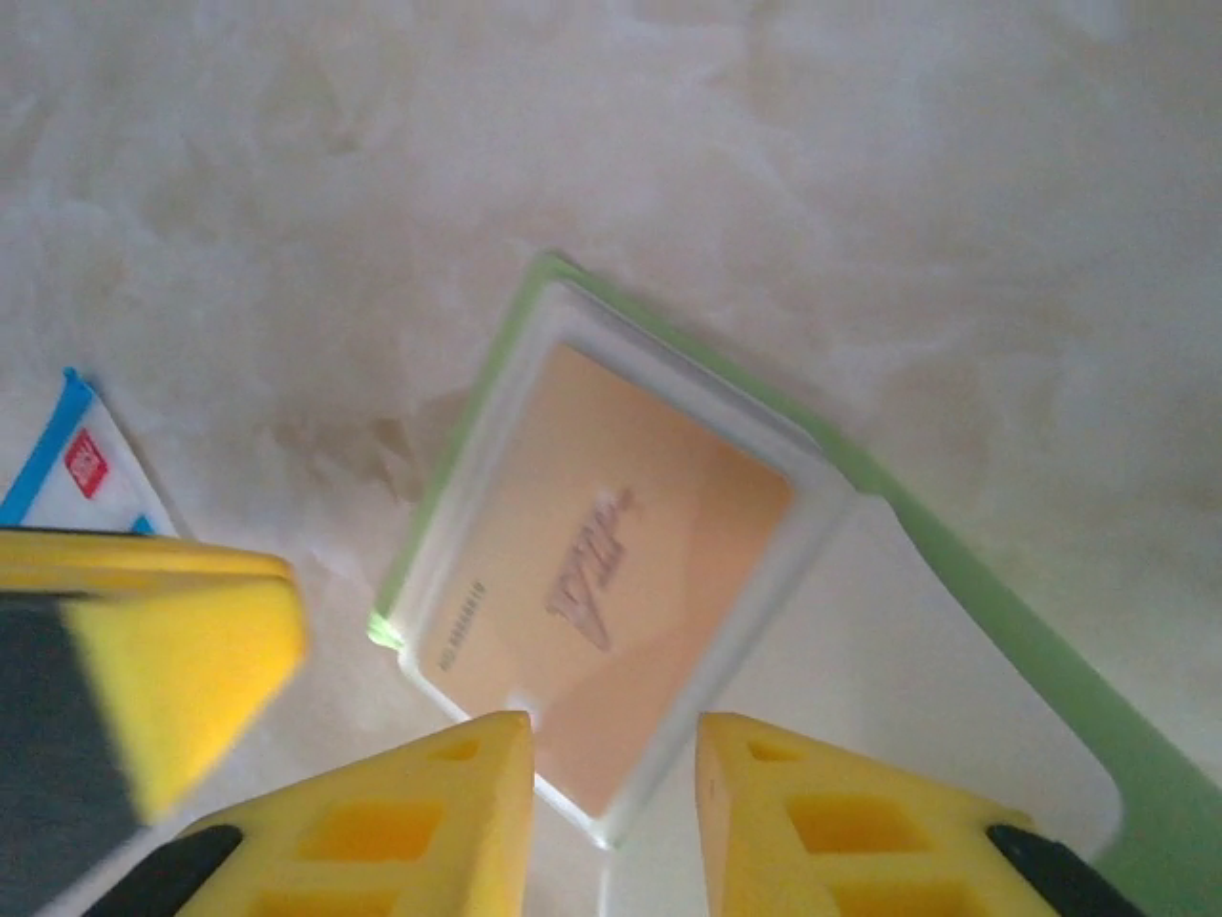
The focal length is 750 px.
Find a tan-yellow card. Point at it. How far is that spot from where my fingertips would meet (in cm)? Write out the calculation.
Where the fingertips would meet: at (616, 750), depth ≈ 9.3 cm
Tan-yellow card: at (617, 539), depth ≈ 15.9 cm
Ahead = object depth − fingertip depth = 15.9 − 9.3 = 6.6 cm
Right of the fingertips ≈ 0.1 cm
Down from the fingertips ≈ -2.0 cm
Straight-line distance = √(ahead² + right² + down²) = √(6.6² + 0.1² + (-2.0)²) = 6.9 cm
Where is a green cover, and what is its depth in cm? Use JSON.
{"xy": [1165, 854], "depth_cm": 12.1}
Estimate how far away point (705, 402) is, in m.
0.146
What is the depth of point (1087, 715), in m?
0.123
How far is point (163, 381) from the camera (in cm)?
22.1
